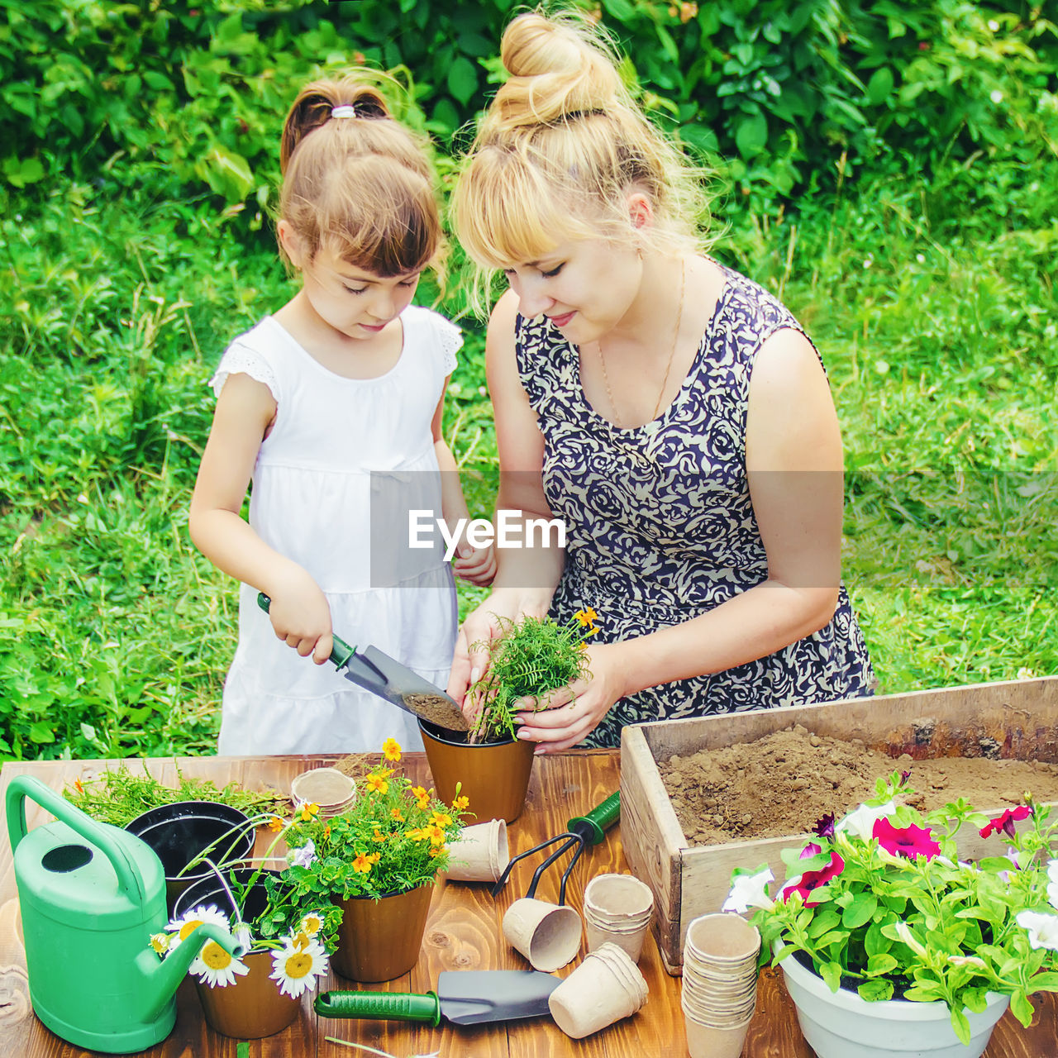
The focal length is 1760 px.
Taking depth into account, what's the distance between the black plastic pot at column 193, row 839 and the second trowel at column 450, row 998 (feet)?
around 1.0 feet

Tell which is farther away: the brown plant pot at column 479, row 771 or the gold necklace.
the gold necklace

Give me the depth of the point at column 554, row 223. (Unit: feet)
around 6.7 feet

